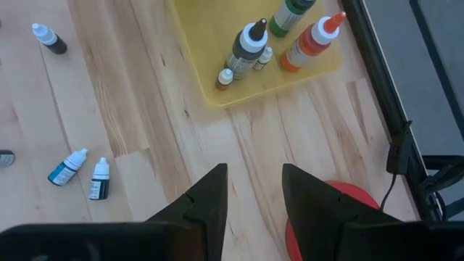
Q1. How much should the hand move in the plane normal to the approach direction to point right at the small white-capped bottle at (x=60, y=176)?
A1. The in-plane displacement from the gripper axis to the small white-capped bottle at (x=60, y=176) amounts to 8.0 in left and 3.3 in down.

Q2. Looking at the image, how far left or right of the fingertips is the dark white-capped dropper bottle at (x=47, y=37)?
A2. The horizontal offset in the image from the tool tip to the dark white-capped dropper bottle at (x=47, y=37) is 8.6 in left.

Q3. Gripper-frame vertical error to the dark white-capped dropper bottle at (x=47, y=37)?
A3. The gripper's vertical error to the dark white-capped dropper bottle at (x=47, y=37), expressed in its own frame, is 2.5 in up.

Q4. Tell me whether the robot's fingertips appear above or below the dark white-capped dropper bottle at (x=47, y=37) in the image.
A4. In the image, the robot's fingertips are below the dark white-capped dropper bottle at (x=47, y=37).

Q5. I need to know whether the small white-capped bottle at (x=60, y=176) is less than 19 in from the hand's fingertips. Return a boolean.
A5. true

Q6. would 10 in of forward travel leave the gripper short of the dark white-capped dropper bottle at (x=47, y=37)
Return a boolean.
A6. false

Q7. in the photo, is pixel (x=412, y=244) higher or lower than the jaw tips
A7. Pixel (x=412, y=244) is lower in the photo.

